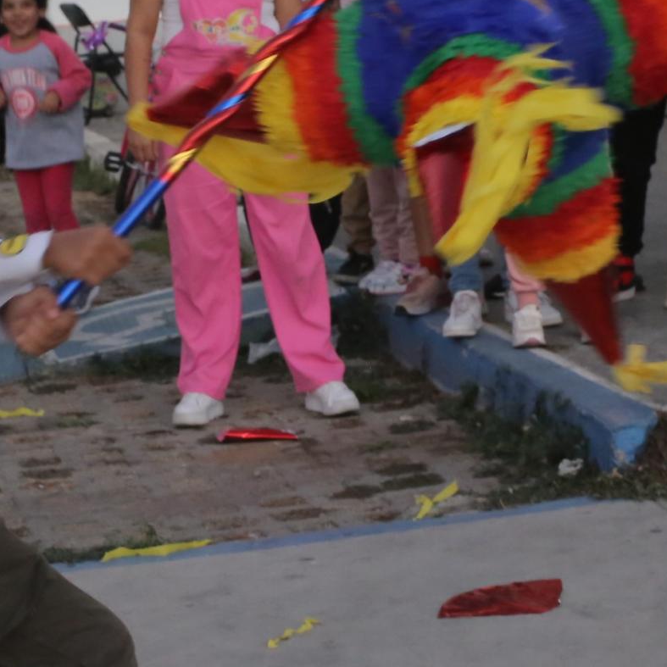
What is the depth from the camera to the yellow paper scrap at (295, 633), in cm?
347.3
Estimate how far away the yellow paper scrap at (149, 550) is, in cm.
403.9
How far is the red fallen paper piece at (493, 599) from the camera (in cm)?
352.0
